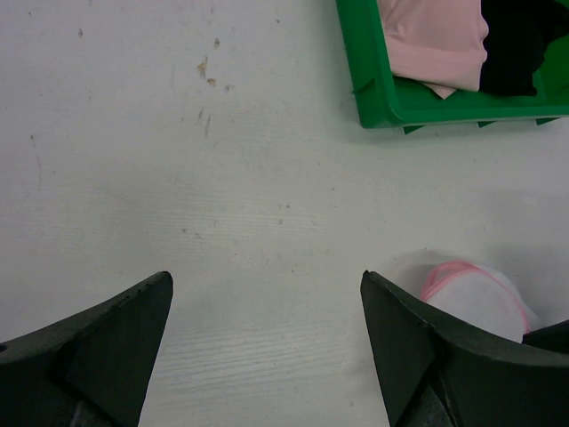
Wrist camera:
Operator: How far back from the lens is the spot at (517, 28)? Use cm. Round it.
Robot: 43 cm.
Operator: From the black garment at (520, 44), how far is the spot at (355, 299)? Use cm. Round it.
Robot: 39 cm.
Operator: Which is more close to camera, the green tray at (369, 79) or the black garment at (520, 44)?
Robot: The green tray.
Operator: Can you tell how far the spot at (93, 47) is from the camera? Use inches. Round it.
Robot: 11 in.
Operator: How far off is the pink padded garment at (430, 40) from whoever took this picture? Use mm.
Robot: 374 mm.
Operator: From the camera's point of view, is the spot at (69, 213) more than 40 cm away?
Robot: No.
